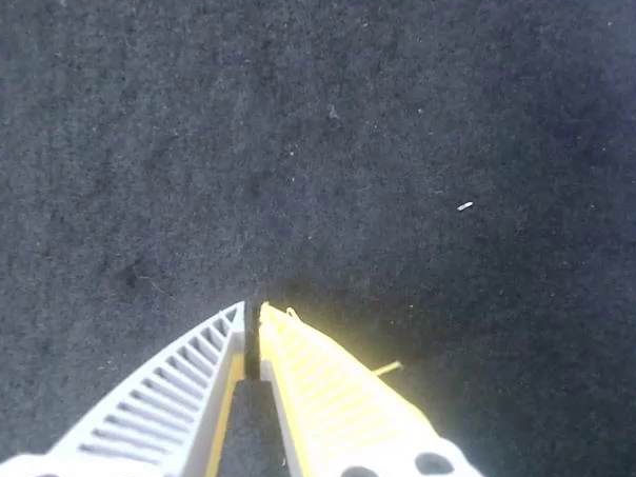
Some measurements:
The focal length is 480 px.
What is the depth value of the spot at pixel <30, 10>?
That's 16.3 centimeters.
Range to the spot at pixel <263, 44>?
Looks like 15.5 centimeters.
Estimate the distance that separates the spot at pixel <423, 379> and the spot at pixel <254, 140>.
~8.9 centimeters
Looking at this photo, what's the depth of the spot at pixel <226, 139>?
Its depth is about 15.2 centimeters.
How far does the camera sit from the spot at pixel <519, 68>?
Estimated at 14.9 centimeters.
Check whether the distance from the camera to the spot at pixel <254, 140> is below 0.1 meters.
No
